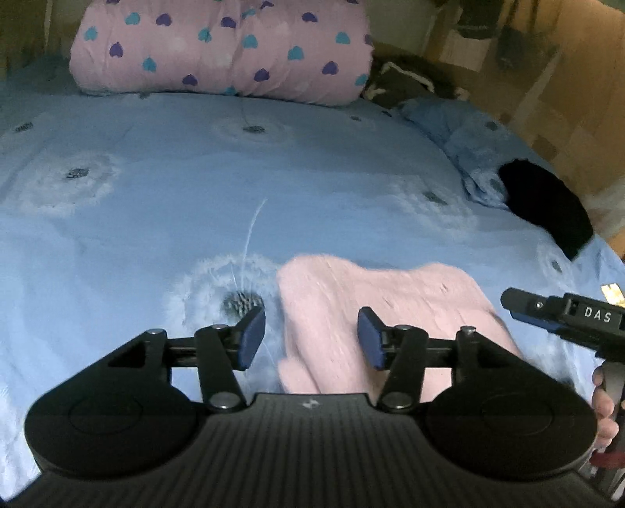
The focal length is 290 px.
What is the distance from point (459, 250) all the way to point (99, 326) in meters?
0.447

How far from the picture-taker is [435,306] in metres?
0.221

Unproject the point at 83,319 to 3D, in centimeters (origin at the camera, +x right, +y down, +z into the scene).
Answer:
(-19.5, 6.3, 18.4)

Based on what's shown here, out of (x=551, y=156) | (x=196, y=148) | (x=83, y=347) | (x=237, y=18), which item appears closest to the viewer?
(x=83, y=347)

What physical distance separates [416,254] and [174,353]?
0.326 m

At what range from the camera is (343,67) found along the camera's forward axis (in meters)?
0.680

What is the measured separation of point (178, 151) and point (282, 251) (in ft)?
0.903

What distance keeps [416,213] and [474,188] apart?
0.254 metres

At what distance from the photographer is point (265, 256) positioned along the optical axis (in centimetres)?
29.8

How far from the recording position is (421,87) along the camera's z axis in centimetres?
101.2

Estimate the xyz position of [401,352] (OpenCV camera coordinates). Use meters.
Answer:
(0.028, 0.034, 0.086)

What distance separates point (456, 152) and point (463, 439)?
2.685 ft

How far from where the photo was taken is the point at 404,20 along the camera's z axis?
1.061 meters

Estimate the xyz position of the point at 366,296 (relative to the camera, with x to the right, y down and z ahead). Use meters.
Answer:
(0.039, 0.038, 0.213)

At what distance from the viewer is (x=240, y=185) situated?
38.3 cm

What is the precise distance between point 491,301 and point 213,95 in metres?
0.773

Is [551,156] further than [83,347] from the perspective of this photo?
Yes

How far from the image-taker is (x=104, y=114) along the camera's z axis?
48.8cm

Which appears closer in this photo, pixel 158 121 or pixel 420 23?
pixel 158 121

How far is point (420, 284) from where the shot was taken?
25.2cm

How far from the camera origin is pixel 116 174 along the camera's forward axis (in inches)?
13.25

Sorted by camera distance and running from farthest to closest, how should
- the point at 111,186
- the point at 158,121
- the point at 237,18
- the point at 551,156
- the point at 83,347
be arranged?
the point at 551,156 > the point at 237,18 > the point at 158,121 > the point at 111,186 > the point at 83,347

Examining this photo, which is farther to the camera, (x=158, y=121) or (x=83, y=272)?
(x=158, y=121)
